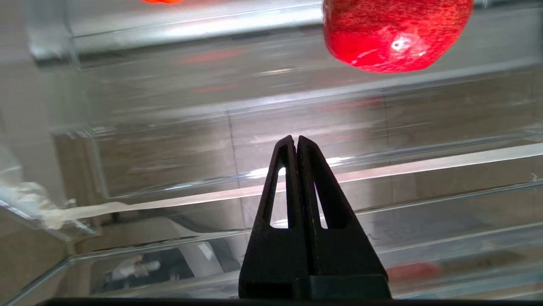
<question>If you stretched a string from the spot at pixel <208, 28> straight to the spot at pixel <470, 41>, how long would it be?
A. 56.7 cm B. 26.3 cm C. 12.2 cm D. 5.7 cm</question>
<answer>B</answer>
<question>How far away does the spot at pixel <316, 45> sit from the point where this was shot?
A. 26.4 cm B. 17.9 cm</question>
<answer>A</answer>
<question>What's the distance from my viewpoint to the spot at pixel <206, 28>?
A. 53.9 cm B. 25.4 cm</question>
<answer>B</answer>
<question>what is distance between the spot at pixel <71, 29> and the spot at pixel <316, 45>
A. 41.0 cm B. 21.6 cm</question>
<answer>B</answer>
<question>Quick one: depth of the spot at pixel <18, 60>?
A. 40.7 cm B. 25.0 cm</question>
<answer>B</answer>
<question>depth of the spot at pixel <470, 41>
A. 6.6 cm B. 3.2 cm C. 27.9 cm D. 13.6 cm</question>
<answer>C</answer>
